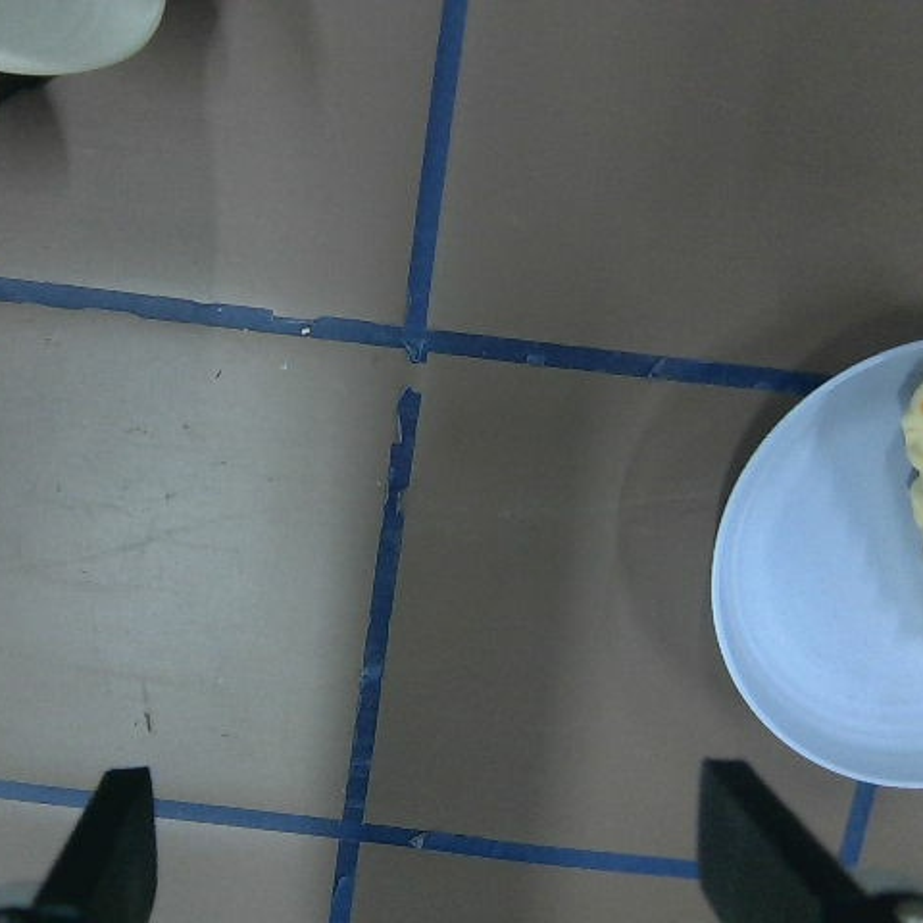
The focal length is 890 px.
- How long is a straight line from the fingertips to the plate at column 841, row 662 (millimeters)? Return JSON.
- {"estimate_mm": 329}
